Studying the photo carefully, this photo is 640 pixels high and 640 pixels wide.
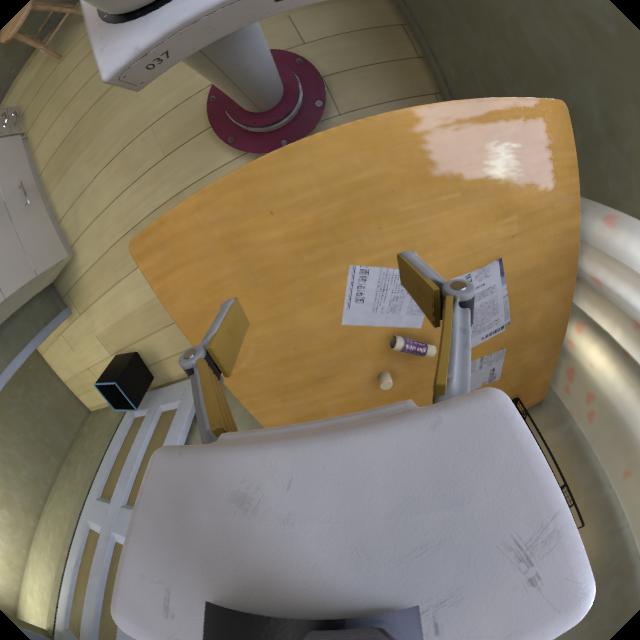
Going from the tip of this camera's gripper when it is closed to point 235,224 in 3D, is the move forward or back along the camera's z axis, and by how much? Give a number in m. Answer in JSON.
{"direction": "forward", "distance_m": 0.156}

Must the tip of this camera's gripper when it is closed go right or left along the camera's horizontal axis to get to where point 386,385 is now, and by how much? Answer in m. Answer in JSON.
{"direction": "right", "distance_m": 0.125}

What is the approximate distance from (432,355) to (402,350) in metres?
0.064

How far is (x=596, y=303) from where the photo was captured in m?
0.342

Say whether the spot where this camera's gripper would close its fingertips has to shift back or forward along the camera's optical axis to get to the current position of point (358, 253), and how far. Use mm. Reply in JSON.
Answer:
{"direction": "forward", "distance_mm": 185}

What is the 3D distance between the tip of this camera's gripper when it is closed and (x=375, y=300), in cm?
24.3

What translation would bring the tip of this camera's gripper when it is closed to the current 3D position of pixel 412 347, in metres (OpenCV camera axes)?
(0.158, 0.063, 0.251)

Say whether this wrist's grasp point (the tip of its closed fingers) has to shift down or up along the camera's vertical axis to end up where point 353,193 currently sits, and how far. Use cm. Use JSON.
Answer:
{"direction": "up", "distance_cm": 14.9}

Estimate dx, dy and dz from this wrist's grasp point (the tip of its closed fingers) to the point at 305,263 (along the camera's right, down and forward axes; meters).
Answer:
(-0.020, -0.064, 0.192)

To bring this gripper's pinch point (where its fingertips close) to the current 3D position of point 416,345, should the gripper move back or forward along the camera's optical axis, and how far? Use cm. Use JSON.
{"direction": "forward", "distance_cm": 25.3}

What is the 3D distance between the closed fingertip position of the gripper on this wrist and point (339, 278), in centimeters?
21.2

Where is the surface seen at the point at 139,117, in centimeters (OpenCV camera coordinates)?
(-82.4, -92.4, 72.2)

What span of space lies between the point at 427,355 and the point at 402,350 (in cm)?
5.5

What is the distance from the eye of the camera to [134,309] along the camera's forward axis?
1.265 metres

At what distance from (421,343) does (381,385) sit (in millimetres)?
109

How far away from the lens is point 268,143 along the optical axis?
2.755ft

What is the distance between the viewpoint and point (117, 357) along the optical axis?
4.630 feet

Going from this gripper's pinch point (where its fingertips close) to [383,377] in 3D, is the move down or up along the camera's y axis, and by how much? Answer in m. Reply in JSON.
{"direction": "down", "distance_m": 0.124}

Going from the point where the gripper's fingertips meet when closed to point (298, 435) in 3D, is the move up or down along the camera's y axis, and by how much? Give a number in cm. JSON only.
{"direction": "down", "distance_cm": 4.2}

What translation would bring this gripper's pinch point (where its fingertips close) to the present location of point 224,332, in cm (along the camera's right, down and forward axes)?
(-5.7, 2.4, -2.2)
